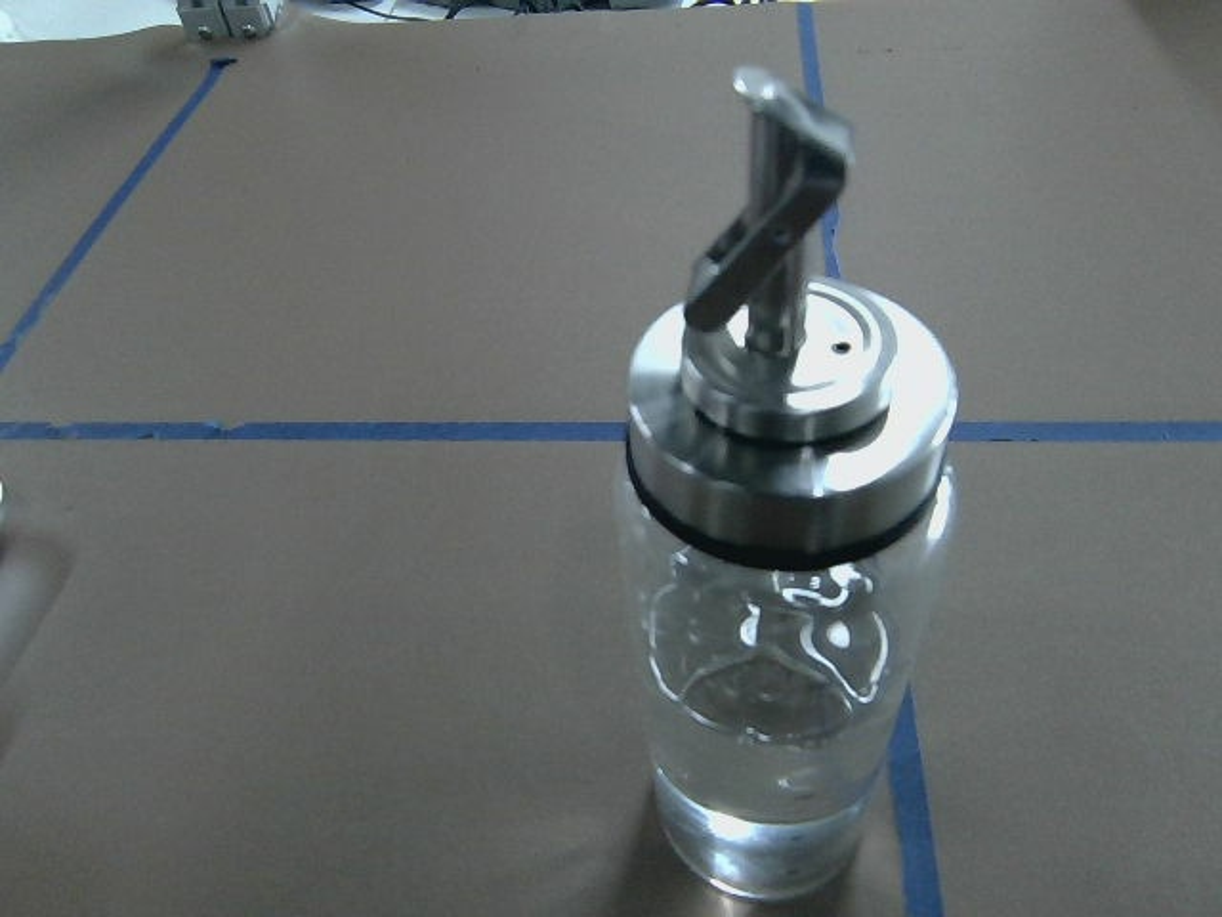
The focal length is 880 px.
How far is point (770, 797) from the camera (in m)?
0.19
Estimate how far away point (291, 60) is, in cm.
61.0
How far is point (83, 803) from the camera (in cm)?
27.1
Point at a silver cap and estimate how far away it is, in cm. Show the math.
Pixel: (791, 400)
Opposite edges: (690, 295), (955, 392)
Size in pixels = sqrt((955 - 690)^2 + (392 - 295)^2) = 282 px
Physical size ≈ 4.4 cm
Distance from the camera = focal length * physical size / size in pixels = 880 * 4.4 / 282 = 13.7 cm
